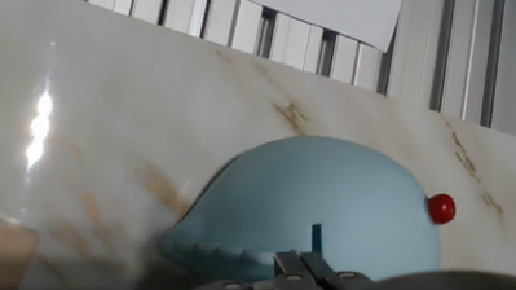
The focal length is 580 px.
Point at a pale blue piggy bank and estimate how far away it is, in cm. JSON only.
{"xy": [301, 183], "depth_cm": 27.4}
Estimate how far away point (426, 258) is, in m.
0.270
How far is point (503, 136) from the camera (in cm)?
42.5
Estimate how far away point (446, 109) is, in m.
0.415
